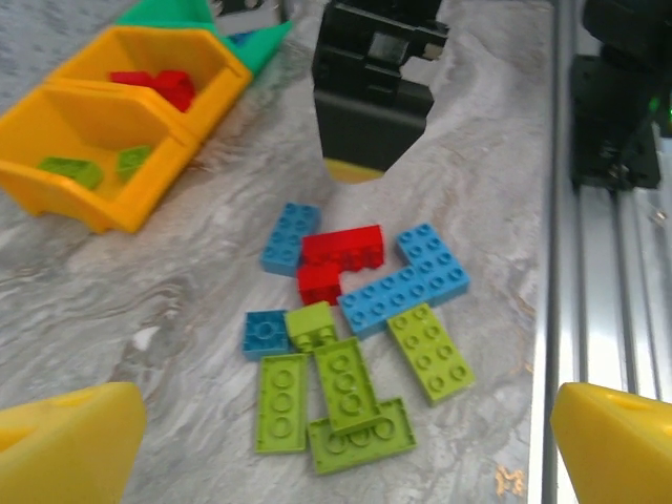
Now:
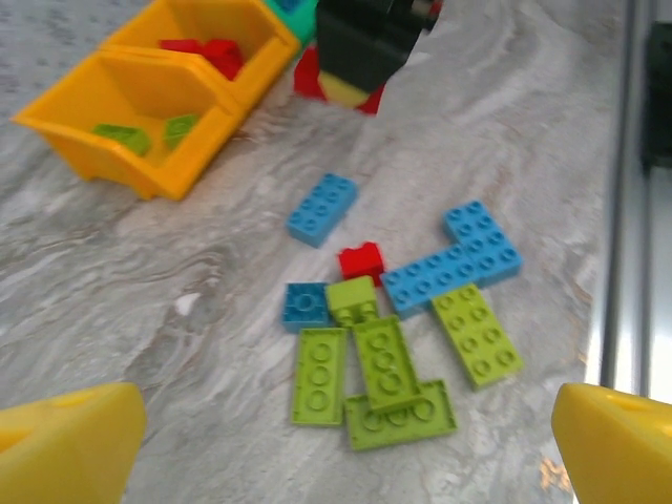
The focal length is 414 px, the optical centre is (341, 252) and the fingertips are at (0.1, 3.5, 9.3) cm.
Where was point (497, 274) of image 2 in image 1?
[446, 293]
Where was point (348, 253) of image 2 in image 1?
[306, 279]
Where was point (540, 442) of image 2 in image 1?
[494, 451]
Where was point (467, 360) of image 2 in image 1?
[423, 377]
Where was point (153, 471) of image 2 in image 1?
out of view
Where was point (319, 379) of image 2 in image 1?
[282, 406]
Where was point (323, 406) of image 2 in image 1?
[287, 433]
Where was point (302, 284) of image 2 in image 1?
[262, 312]
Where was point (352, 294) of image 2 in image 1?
[311, 320]
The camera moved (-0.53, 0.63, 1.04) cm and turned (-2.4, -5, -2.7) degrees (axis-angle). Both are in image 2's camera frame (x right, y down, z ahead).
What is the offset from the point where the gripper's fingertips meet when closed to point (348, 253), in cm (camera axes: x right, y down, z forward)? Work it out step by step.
Match in image 1: (306, 279)
Lens distortion: small
Without the rotation = (306, 279) rotated by (2.4, 5, 2.7) degrees = (341, 261)
Disparity in y = 261 − 253 = 8 px, too small to triangulate
Estimated depth ≈ 30.0 cm
Right of the camera = (x − centre x) × depth ÷ focal length = (348 − 341) × 30.0 ÷ 414 = 0.5 cm
Down from the camera = (y − centre y) × depth ÷ focal length = (253 − 252) × 30.0 ÷ 414 = 0.1 cm
Offset = (right, down, depth) − fingertips = (0.5, 0.1, 30.0) − (0.1, 3.5, 9.3) = (0.4, -3.4, 20.7) cm
Between the fingers? no
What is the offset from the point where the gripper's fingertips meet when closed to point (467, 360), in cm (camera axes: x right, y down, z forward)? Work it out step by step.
Match in image 1: (423, 377)
Lens distortion: small
Without the rotation = (423, 377) rotated by (2.4, 5, 2.7) degrees = (454, 365)
Disparity in x = 454 − 467 = -13 px
Pixels from centre = 454 − 341 = 113 px
Depth = (focal length × move right − pixels from centre × move ahead) ÷ disparity = (414 × (-0.53) − 113 × 1.04) ÷ (-13) = (-219.42 − 117.52) ÷ (-13) = -336.94 ÷ (-13) = 25.9 cm
Right of the camera = (x − centre x) × depth ÷ focal length = (467 − 341) × 25.9 ÷ 414 = 7.9 cm
Down from the camera = (y − centre y) × depth ÷ focal length = (360 − 252) × 25.9 ÷ 414 = 6.8 cm
Offset = (right, down, depth) − fingertips = (7.9, 6.8, 25.9) − (0.1, 3.5, 9.3) = (7.8, 3.3, 16.6) cm
Between the fingers? no
